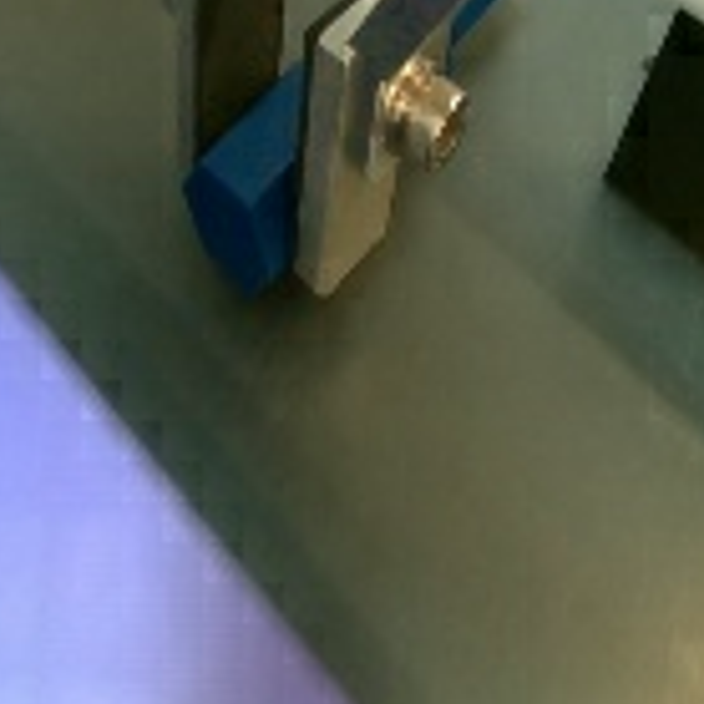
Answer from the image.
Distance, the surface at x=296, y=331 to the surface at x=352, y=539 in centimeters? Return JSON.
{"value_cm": 3.3}
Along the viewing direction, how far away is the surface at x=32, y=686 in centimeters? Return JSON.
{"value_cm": 7.1}
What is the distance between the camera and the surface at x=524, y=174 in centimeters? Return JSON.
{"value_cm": 17.9}
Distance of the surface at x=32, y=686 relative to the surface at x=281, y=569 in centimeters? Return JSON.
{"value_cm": 6.7}
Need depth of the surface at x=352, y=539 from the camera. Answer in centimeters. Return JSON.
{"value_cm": 14.0}
